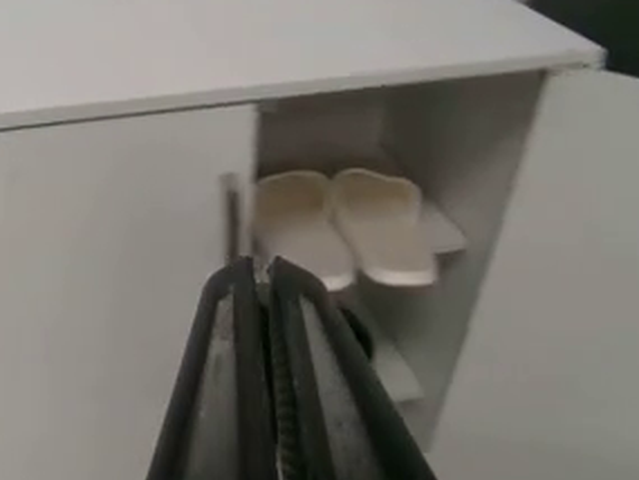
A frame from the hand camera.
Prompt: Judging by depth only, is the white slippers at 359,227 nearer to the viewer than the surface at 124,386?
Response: no

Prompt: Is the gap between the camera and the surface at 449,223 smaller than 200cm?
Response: yes

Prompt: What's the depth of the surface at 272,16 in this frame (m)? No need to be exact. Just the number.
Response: 0.51

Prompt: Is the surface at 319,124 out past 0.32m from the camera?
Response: yes

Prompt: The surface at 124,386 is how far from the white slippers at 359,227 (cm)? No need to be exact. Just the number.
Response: 24

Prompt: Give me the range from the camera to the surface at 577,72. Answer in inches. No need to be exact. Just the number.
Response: 20

